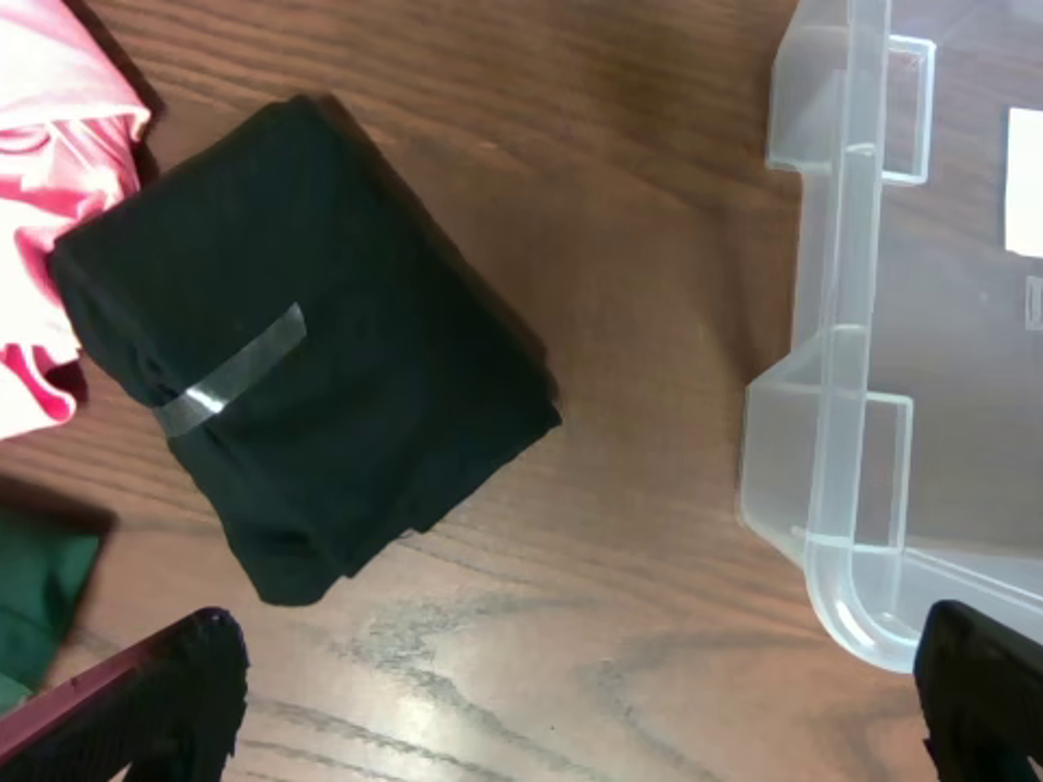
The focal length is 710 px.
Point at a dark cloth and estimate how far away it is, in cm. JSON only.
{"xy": [398, 405], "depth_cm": 26.9}
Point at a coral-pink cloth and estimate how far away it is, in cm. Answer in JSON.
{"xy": [7, 118], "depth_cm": 27.3}
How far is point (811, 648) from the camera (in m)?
0.313
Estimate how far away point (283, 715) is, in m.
0.297
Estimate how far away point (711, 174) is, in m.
0.329
